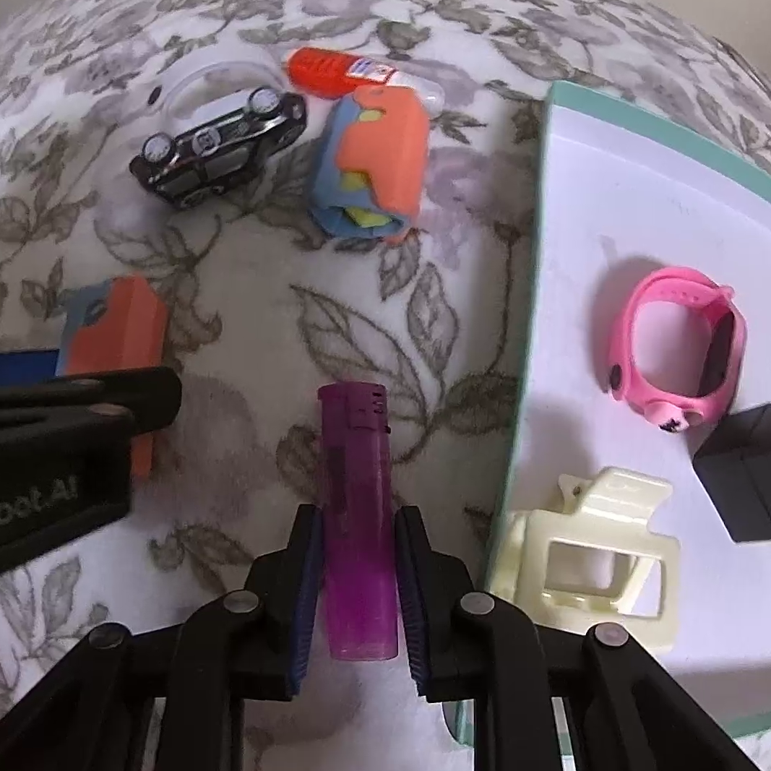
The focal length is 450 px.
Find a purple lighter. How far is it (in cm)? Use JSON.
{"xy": [354, 412], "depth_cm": 12.0}
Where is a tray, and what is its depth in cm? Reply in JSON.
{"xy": [635, 194], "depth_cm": 14.8}
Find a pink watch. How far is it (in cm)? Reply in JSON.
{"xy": [671, 285], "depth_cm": 12.3}
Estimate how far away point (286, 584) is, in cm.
8.5
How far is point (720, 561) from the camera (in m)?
0.110
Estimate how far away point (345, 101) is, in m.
0.149
